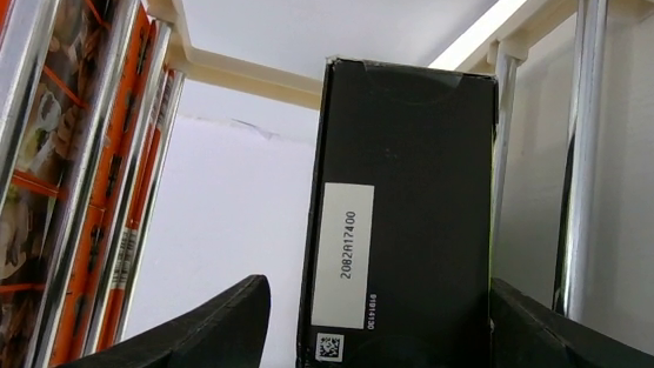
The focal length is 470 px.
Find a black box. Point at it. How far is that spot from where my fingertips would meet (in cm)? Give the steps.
Where the fingertips would meet: pixel (364, 279), depth ≈ 14.9 cm
Black box: pixel (395, 293), depth ≈ 12.2 cm
Forward = object depth - fingertip depth = 12.2 - 14.9 = -2.7 cm
Right of the fingertips ≈ 0.9 cm
Down from the fingertips ≈ 0.0 cm
Total distance = sqrt(forward^2 + right^2 + down^2) = sqrt((-2.7)^2 + 0.9^2 + 0.0^2) = 2.8 cm
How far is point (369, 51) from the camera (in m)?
0.420
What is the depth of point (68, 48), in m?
0.147
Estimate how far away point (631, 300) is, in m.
0.151
